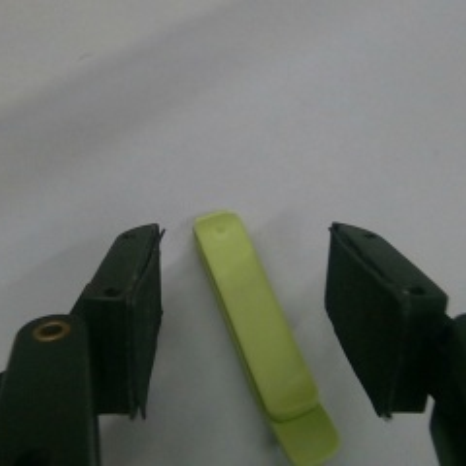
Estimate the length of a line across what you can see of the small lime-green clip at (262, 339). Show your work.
Physical size ≈ 1.4 cm
Edge pixels: (239, 350), (288, 328)
Size in the image = sqrt((288 - 239)^2 + (350 - 328)^2) = 54 px
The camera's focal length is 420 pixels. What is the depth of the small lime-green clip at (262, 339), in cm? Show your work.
Depth = focal length * physical size / size in the image = 420 * 1.4 / 54 = 10.9 cm
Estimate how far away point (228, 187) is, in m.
0.135
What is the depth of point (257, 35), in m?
0.167
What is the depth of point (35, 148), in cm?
13.7
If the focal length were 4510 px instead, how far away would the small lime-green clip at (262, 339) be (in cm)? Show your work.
Depth = focal length * physical size / size in the image = 4510 * 1.4 / 54 = 116.9 cm
